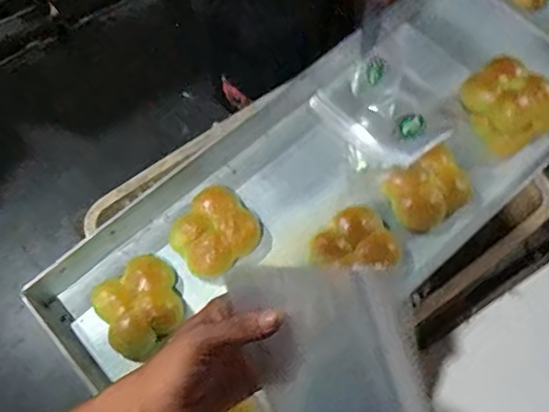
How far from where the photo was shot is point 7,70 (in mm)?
1732

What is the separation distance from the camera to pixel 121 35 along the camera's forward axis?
1.758 m

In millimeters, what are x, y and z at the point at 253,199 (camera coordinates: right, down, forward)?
(-29, -8, 869)

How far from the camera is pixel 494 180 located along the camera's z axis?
83.5 cm

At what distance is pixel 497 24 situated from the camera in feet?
3.132

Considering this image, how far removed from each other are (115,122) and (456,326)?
3.788ft

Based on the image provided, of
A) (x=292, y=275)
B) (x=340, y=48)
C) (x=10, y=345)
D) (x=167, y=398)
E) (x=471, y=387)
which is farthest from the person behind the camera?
(x=10, y=345)

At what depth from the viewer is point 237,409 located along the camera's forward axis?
701 mm

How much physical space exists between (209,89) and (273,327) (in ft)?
4.570

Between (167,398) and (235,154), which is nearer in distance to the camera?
(167,398)

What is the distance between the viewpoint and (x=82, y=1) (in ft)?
5.631

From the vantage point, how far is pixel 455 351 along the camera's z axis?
1113mm

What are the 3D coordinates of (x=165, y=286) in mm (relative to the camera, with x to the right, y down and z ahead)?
(-148, 113, 786)

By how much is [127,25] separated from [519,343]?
54.79 inches

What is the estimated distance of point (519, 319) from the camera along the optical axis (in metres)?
1.253

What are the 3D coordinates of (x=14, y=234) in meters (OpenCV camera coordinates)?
(-0.717, 0.084, 1.605)

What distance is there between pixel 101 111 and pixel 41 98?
19.5cm

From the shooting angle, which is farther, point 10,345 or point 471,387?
point 10,345

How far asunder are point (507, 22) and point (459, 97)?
178mm

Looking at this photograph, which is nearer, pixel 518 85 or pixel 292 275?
pixel 292 275

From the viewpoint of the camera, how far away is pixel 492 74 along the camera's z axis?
0.863m

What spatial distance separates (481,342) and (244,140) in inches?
29.78

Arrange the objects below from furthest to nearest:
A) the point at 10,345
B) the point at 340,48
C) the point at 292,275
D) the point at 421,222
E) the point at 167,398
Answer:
the point at 10,345, the point at 340,48, the point at 421,222, the point at 292,275, the point at 167,398
